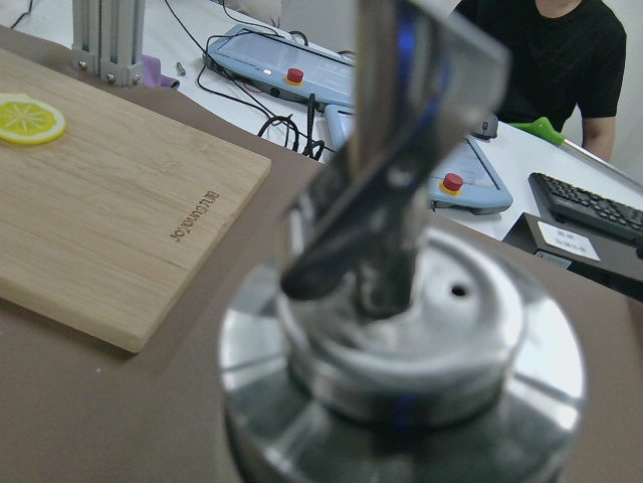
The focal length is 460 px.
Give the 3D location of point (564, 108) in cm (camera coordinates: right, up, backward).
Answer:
(68.4, 37.4, -131.5)

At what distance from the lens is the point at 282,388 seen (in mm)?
105

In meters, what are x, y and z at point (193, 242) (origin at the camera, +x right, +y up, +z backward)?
(-0.095, -0.001, -0.341)

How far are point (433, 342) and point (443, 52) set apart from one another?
59mm

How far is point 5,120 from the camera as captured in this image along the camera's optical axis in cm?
36.3

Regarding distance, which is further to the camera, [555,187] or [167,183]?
[555,187]

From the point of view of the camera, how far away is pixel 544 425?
96mm

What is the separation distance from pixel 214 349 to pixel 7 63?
0.361 metres

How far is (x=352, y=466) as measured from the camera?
9.1 cm

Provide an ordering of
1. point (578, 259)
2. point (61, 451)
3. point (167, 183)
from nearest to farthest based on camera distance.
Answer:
point (61, 451) < point (167, 183) < point (578, 259)

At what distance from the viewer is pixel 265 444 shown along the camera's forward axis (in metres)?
0.095

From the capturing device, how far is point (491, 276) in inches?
4.68

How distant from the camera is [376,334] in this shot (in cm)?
10.5

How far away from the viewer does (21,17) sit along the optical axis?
0.786m

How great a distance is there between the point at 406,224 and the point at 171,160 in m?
0.349

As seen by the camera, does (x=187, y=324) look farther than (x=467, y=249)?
Yes

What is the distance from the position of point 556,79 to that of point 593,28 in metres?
0.143

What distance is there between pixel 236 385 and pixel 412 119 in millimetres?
69

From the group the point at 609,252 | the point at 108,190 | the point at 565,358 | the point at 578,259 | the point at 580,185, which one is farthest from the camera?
the point at 580,185

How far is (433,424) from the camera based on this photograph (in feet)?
0.313

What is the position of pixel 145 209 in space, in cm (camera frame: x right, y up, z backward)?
(-13.4, 2.3, -35.1)

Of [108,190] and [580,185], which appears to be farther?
[580,185]

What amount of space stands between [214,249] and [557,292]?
13.28 inches
